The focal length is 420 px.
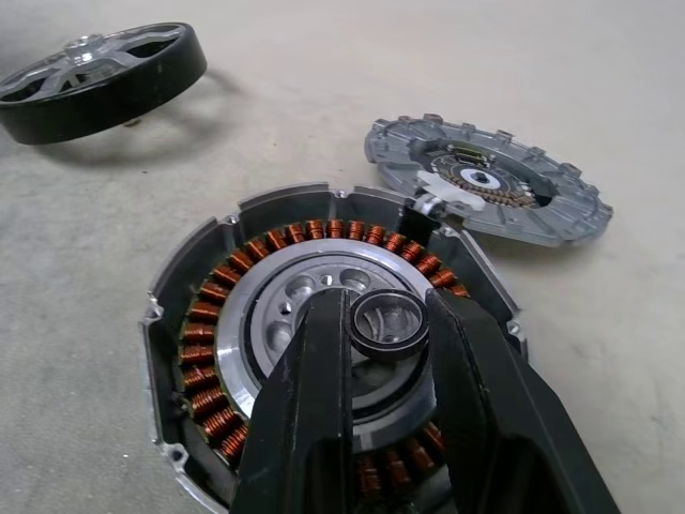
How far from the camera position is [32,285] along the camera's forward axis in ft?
0.437

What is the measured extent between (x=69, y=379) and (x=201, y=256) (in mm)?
50

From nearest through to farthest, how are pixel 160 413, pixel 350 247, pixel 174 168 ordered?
pixel 160 413, pixel 350 247, pixel 174 168

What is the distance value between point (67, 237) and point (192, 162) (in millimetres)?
55

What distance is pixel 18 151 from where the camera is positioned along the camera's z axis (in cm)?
16.9

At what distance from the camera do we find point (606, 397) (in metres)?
0.121

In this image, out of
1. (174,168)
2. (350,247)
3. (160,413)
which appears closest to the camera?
(160,413)

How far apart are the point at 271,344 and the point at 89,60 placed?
134mm

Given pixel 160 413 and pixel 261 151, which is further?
pixel 261 151

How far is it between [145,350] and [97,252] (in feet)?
0.222

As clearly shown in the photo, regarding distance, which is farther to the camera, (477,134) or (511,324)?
(477,134)

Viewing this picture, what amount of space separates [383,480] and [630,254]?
0.438 ft

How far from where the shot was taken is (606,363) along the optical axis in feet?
0.422

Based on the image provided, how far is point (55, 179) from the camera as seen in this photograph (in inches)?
6.35

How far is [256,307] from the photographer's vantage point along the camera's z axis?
0.351 ft

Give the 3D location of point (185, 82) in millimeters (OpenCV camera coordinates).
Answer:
(-59, -68, 162)

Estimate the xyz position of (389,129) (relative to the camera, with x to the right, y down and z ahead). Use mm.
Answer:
(20, -50, 163)

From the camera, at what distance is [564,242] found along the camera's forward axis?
0.133 metres

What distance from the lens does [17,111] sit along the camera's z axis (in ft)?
0.458

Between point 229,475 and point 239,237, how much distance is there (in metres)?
0.062

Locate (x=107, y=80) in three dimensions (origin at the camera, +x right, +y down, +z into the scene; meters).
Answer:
(-0.077, -0.060, 0.140)

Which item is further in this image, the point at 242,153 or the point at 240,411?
the point at 242,153

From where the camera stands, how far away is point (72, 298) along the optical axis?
0.432 feet
